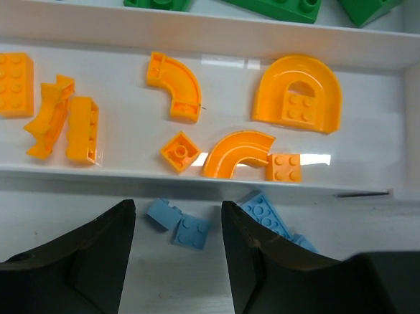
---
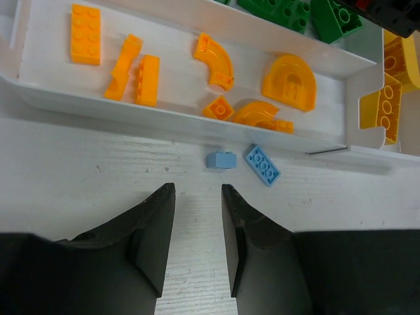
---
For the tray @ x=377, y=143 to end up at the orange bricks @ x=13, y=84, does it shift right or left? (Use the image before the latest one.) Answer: left
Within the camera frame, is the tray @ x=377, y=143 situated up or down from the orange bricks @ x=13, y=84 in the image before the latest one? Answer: down
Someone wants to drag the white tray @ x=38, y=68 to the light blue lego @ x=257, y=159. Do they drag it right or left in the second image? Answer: right
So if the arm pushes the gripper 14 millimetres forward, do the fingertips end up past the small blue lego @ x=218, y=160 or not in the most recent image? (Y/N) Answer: N.
